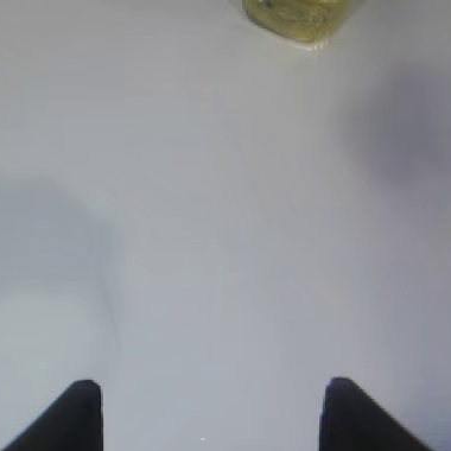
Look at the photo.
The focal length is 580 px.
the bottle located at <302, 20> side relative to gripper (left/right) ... right
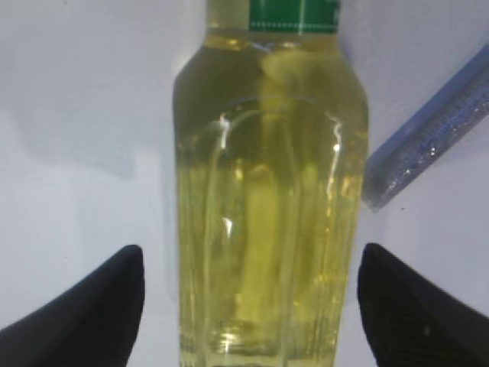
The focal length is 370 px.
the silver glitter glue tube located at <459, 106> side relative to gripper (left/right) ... right
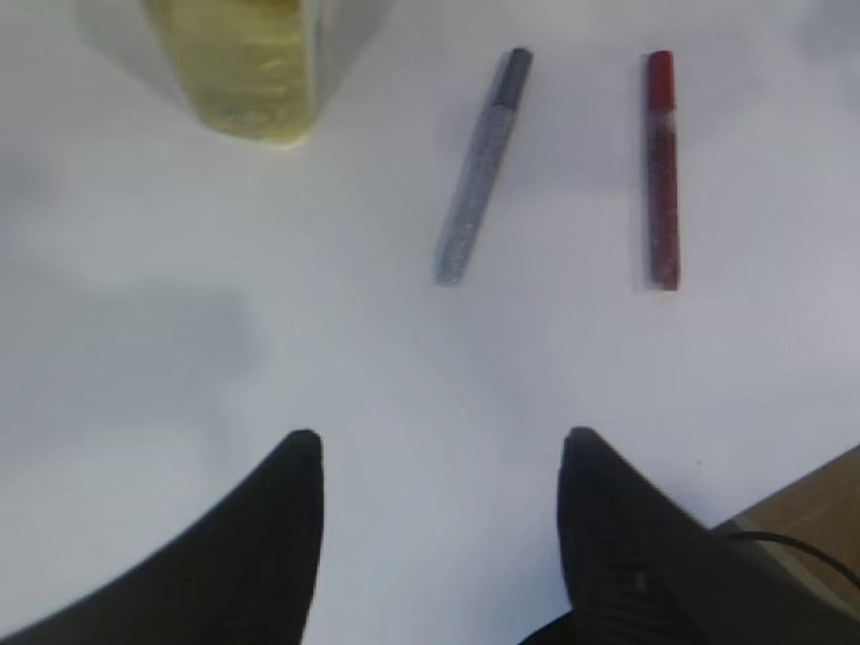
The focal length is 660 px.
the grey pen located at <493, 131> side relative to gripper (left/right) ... right
